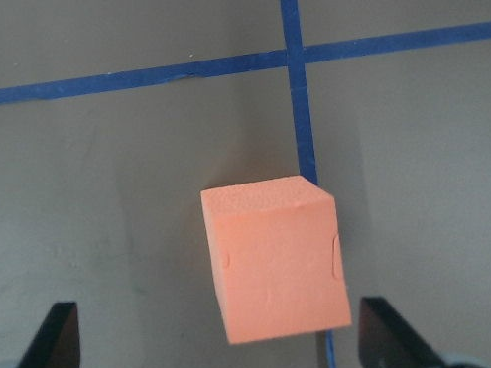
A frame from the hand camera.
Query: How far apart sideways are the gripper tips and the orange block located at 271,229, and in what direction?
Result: Right 1.1 inches.
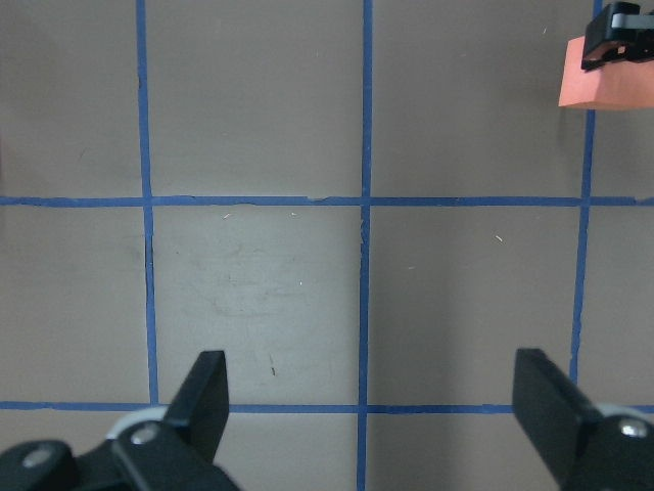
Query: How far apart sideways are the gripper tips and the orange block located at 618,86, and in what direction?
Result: Right 8.9 inches.
